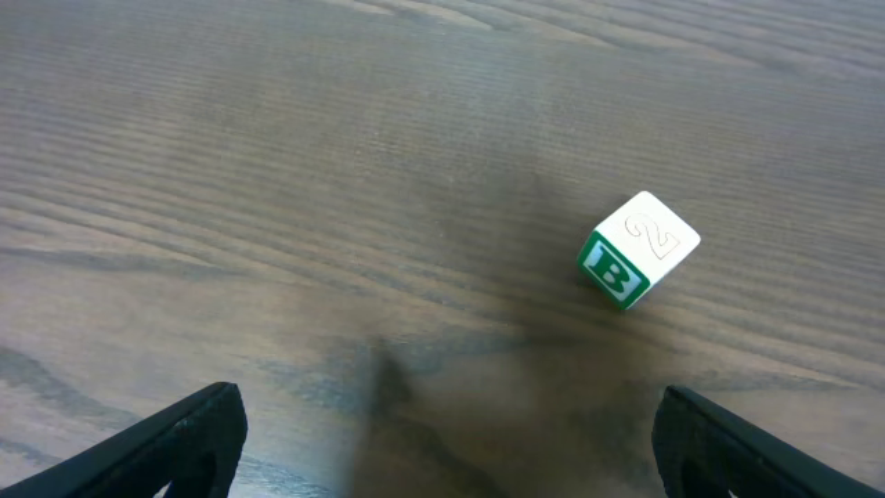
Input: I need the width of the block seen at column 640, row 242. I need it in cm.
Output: 4.0 cm wide.
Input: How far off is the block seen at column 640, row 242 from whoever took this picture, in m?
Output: I'd estimate 0.172 m.
